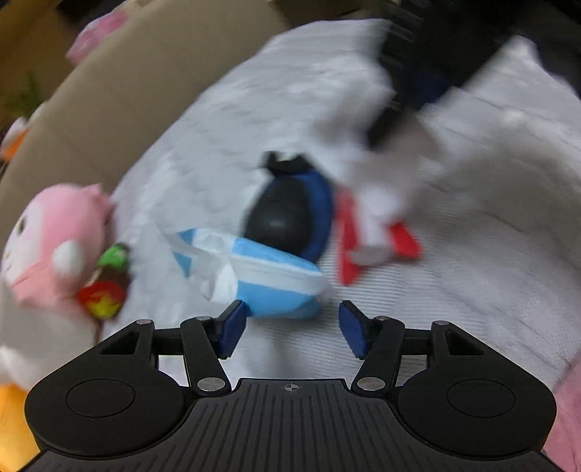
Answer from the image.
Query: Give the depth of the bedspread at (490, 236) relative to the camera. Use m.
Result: 0.153 metres.
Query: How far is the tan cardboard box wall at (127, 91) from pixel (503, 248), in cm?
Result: 77.7 centimetres.
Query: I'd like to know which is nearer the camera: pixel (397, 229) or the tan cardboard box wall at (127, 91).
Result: Pixel (397, 229).
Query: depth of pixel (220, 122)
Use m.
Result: 0.446 metres.
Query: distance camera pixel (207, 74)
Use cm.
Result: 60.9 centimetres.
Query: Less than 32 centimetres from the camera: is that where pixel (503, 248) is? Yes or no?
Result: Yes.
